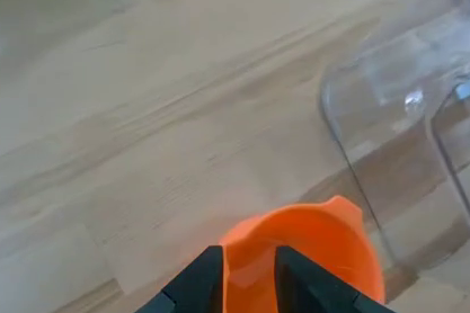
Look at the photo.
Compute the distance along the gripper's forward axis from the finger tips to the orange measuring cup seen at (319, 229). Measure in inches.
2 inches.

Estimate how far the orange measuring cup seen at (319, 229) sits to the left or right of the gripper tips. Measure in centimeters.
Right by 4 centimeters.

